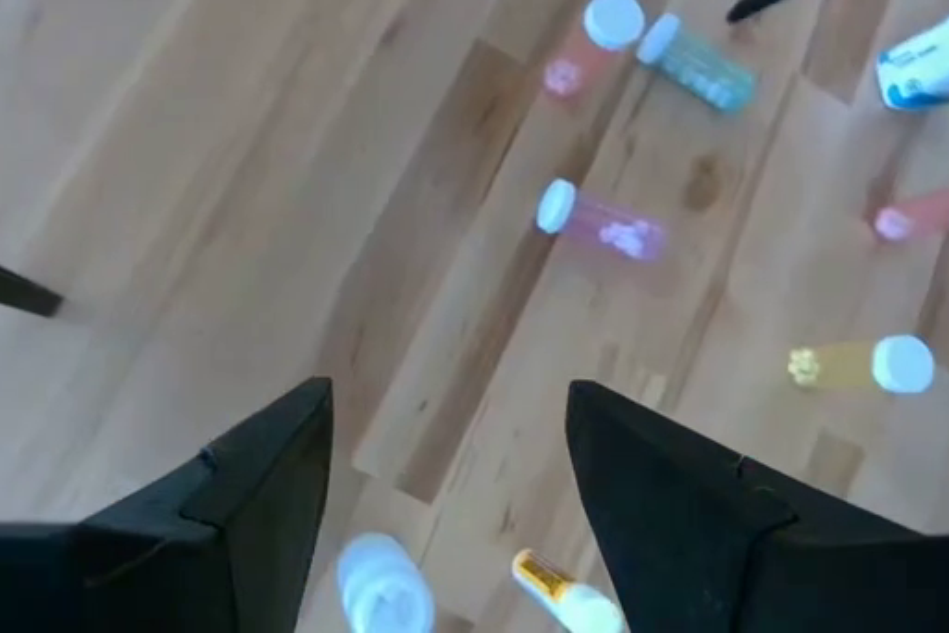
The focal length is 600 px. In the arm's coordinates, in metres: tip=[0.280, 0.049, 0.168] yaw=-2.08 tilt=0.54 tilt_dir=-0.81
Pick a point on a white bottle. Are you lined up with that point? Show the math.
White bottle: pixel (935, 69)
Spot straight below the gripper: (364, 407)
Error right in the image ≈ 0.323 m
Error up in the image ≈ 0.189 m
Image right, in the arm's axes = (cos(yaw), sin(yaw)) = (cos(-2.08), sin(-2.08)) = (-0.487, -0.873)
Image up, in the arm's axes = (-sin(yaw), cos(yaw)) = (0.873, -0.487)
Move = error right × image right + error up × image up = 0.323 × (-0.487, -0.873) + 0.189 × (0.873, -0.487) = (0.008, -0.374) m
New position = tip + move = (0.280, 0.049) + (0.008, -0.374) = (0.288, -0.325) m
Distance to move = √(0.008² + (-0.374)²) = 0.374 m
Lined up (within 0.02 m)? 0.374 ≥ 0.02, so no
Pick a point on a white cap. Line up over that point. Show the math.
White cap: pixel (903, 358)
Spot straight below the gripper: (364, 407)
Error right in the image ≈ 0.243 m
Error up in the image ≈ 0.021 m
Image right, in the arm's axes = (cos(yaw), sin(yaw)) = (cos(-2.08), sin(-2.08)) = (-0.487, -0.873)
Image up, in the arm's axes = (-sin(yaw), cos(yaw)) = (0.873, -0.487)
Move = error right × image right + error up × image up = 0.243 × (-0.487, -0.873) + 0.021 × (0.873, -0.487) = (-0.100, -0.222) m
New position = tip + move = (0.280, 0.049) + (-0.100, -0.222) = (0.180, -0.173) m
Distance to move = √((-0.100)² + (-0.222)²) = 0.243 m
Already lined up (within 0.02 m)? 0.243 ≥ 0.02, so no
